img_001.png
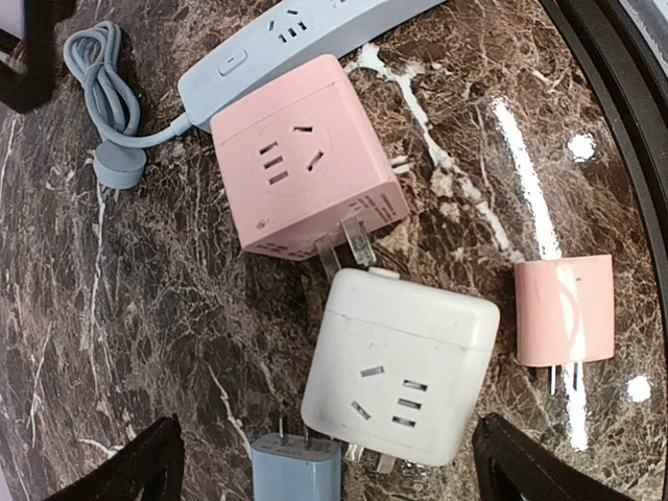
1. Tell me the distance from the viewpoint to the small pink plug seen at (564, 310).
11.4 centimetres
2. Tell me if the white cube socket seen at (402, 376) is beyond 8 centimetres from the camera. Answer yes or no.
Yes
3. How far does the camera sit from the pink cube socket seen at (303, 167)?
11.8 centimetres
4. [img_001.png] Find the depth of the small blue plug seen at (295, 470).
14.2 centimetres
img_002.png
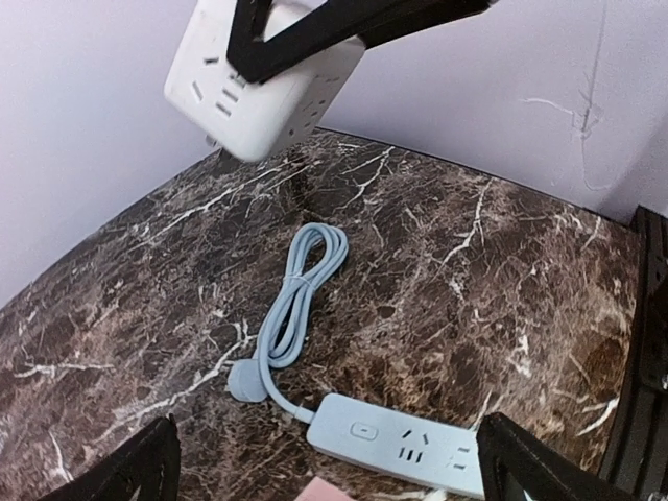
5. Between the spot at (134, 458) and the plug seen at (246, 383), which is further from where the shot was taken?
The plug seen at (246, 383)
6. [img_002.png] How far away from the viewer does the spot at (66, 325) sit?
36.6 centimetres
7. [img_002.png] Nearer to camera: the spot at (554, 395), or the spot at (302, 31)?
The spot at (302, 31)
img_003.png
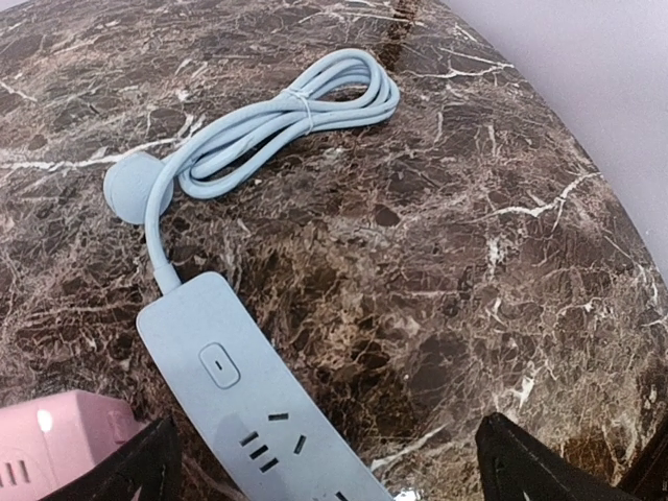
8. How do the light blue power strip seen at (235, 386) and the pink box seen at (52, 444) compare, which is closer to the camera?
The pink box
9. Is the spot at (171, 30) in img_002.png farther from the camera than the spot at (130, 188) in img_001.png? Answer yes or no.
Yes
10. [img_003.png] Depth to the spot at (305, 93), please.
21.0 centimetres
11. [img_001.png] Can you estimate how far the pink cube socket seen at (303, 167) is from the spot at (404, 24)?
12.8 centimetres
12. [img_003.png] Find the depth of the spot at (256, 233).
19.2 centimetres
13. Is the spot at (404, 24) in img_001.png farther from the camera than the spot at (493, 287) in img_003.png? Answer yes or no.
No
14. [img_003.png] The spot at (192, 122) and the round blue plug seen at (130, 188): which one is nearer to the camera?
The round blue plug seen at (130, 188)
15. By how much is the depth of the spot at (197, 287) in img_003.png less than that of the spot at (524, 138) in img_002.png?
34.1 centimetres
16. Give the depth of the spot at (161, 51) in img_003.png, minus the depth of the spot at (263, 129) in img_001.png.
12.8 centimetres
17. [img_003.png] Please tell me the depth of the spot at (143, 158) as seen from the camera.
16.1 centimetres
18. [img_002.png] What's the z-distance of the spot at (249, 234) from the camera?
44.8 centimetres
